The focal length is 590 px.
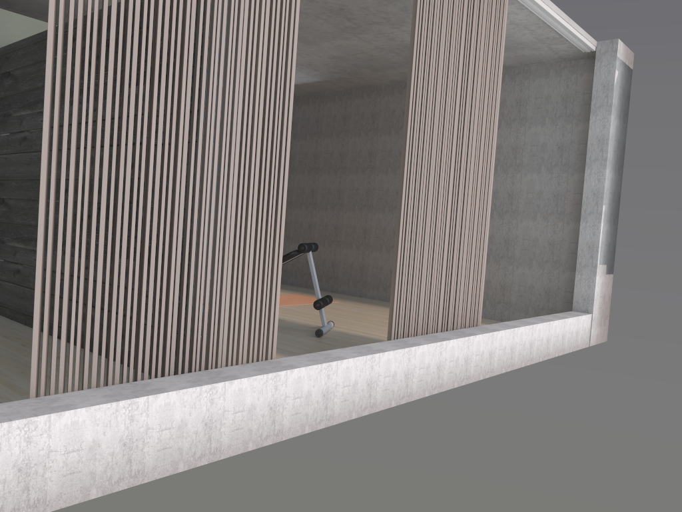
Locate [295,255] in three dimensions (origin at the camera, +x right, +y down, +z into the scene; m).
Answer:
(-0.38, -0.01, 4.88)

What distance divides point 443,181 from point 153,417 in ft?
7.83

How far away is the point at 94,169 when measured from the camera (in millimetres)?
2080

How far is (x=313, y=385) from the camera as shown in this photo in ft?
8.84

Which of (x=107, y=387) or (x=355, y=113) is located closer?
(x=107, y=387)

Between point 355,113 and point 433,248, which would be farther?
point 355,113

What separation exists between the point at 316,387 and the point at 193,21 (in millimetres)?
1635

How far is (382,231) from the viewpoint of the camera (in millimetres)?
7576

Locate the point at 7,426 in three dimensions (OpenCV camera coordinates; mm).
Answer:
(-967, 494, 1714)

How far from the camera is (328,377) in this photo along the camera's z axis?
2.77m

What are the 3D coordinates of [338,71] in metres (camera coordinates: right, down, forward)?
(-0.03, -2.22, 7.08)

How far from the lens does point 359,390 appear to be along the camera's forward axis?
2960 mm

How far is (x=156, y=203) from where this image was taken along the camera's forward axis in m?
2.25

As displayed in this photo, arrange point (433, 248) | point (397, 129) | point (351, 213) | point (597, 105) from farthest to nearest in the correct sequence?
point (351, 213) > point (397, 129) > point (597, 105) > point (433, 248)

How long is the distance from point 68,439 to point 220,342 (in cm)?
78

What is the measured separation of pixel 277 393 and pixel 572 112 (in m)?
4.83

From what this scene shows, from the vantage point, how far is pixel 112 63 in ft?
6.79

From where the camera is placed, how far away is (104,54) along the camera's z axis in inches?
80.4

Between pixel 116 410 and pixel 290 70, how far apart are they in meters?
1.63

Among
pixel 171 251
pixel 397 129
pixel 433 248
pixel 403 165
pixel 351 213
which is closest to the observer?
pixel 171 251

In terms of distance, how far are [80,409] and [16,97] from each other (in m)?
3.58

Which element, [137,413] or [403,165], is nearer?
[137,413]

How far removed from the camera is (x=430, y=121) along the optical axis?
11.8 ft
